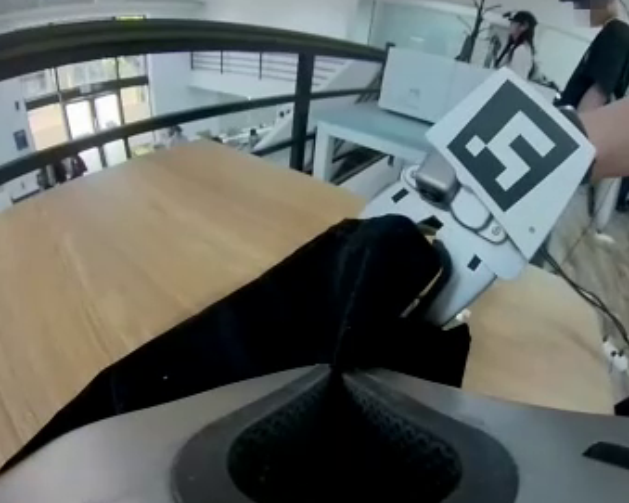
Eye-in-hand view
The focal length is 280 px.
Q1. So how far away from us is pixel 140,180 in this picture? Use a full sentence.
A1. Along the camera's viewing axis, pixel 140,180 is 16.3 in out.

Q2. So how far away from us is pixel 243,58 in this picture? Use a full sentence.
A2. Along the camera's viewing axis, pixel 243,58 is 204.2 in out.

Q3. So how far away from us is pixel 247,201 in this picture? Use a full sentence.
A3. Along the camera's viewing axis, pixel 247,201 is 15.6 in out.

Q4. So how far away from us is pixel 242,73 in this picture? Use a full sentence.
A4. Along the camera's viewing axis, pixel 242,73 is 213.4 in out.

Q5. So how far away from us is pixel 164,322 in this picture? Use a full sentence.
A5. Along the camera's viewing axis, pixel 164,322 is 9.0 in out.

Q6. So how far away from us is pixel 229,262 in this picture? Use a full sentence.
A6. Along the camera's viewing axis, pixel 229,262 is 11.7 in out.

